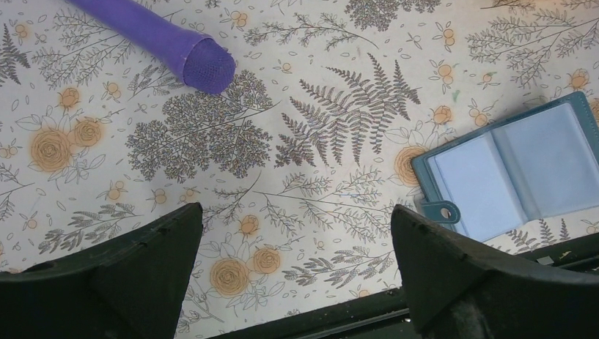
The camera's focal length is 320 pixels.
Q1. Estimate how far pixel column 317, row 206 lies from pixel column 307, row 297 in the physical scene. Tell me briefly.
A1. About 9.2 cm.

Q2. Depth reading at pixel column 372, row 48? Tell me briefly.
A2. Roughly 31.0 cm from the viewpoint.

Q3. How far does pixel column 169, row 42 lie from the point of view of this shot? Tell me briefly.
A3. I'd estimate 26.9 cm.

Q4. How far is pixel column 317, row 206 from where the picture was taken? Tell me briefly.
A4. Somewhere near 31.2 cm.

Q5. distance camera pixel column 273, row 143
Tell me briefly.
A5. Approximately 31.2 cm.

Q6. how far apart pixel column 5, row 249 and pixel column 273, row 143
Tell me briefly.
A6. About 29.2 cm, straight-line.

